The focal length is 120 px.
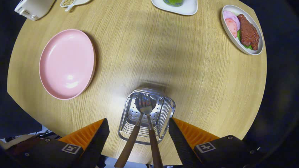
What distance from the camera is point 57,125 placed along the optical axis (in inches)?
10.34

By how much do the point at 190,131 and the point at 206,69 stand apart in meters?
0.205

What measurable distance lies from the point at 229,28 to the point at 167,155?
0.444 m

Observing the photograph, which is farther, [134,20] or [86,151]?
[134,20]

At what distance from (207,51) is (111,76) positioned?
0.245 metres

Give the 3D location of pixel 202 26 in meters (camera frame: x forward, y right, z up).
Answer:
(0.257, 0.150, 0.171)

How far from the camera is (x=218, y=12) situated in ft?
0.830

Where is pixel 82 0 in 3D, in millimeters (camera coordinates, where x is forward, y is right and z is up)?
(233, -209, 303)

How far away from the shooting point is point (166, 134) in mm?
273

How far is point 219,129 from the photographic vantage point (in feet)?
0.875

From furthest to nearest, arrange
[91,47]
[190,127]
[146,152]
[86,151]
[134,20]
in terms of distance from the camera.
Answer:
[146,152] → [134,20] → [91,47] → [190,127] → [86,151]

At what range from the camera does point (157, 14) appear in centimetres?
25.6

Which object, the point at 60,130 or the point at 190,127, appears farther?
the point at 60,130

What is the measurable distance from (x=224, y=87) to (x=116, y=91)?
0.274 metres

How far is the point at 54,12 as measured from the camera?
24.2cm

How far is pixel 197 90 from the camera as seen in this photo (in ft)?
0.865

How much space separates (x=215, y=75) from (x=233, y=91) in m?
0.083

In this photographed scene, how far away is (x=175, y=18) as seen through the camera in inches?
10.13

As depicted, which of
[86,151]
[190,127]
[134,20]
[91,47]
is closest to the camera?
[86,151]

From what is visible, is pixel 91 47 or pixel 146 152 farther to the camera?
pixel 146 152

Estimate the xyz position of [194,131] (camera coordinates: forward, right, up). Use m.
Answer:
(0.106, 0.047, -0.057)

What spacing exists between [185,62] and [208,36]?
0.363 feet

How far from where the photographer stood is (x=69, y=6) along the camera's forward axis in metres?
0.226
